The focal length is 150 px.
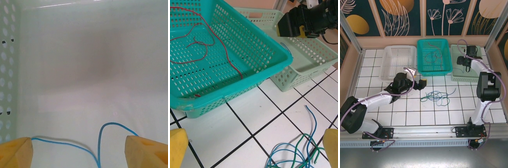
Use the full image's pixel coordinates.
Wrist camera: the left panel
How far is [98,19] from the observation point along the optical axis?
20.5 centimetres

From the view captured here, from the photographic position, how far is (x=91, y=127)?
6.93 inches

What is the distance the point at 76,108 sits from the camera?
0.596 feet

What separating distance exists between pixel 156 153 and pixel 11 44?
0.183m

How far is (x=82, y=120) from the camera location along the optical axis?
7.01 inches

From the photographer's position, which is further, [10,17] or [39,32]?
[39,32]

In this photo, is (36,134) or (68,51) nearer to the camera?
(36,134)

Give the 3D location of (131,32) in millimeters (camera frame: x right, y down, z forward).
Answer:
(60, -65, 199)

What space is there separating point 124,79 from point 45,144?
12.0cm

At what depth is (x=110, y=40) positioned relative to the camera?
198 millimetres

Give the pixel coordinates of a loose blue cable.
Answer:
[98, 149]

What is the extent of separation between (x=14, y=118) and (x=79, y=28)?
0.457ft

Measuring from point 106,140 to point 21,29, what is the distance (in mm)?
180

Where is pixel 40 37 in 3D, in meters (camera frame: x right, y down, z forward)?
(-0.058, -0.063, 0.204)

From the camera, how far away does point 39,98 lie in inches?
7.32

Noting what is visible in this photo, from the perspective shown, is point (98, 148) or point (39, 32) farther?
point (39, 32)

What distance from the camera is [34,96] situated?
187 millimetres

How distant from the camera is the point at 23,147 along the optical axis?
7.8 cm
